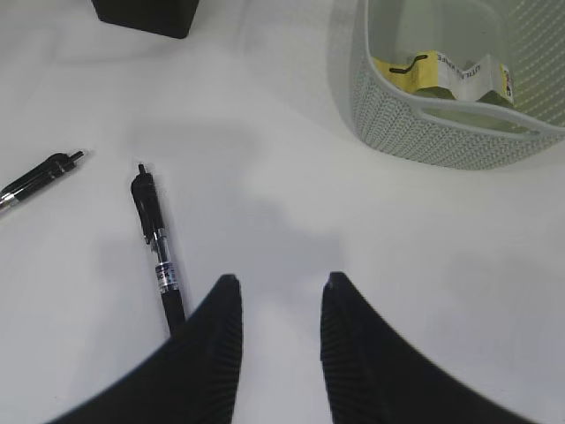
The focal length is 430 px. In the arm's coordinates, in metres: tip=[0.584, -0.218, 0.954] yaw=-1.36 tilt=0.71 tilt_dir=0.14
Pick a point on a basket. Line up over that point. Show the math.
Basket: pixel (436, 132)
Spot straight below the gripper: (258, 306)
Error right in the image ≈ 0.108 m
Error up in the image ≈ 0.103 m
Image right, in the arm's axes = (cos(yaw), sin(yaw)) = (cos(-1.36), sin(-1.36)) = (0.209, -0.978)
Image up, in the arm's axes = (-sin(yaw), cos(yaw)) = (0.978, 0.209)
Move = error right * image right + error up * image up = 0.108 * (0.209, -0.978) + 0.103 * (0.978, 0.209) = (0.123, -0.084) m
Goal = tip + move = (0.584, -0.218) + (0.123, -0.084) = (0.707, -0.302) m
Length of the move = sqrt(0.123^2 + (-0.084)^2) = 0.149 m
Lined up before moving (within 0.02 m)? 0.149 >= 0.02, so no
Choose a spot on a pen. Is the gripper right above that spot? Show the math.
Pen: pixel (144, 192)
Spot straight below the gripper: (258, 306)
Error right in the image ≈ -0.079 m
Error up in the image ≈ 0.077 m
Image right, in the arm's axes = (cos(yaw), sin(yaw)) = (cos(-1.36), sin(-1.36)) = (0.209, -0.978)
Image up, in the arm's axes = (-sin(yaw), cos(yaw)) = (0.978, 0.209)
Move = error right * image right + error up * image up = -0.079 * (0.209, -0.978) + 0.077 * (0.978, 0.209) = (0.059, 0.093) m
Goal = tip + move = (0.584, -0.218) + (0.059, 0.093) = (0.643, -0.125) m
Length of the move = sqrt(0.059^2 + 0.093^2) = 0.110 m
Lined up (within 0.02 m)? 0.110 >= 0.02, so no
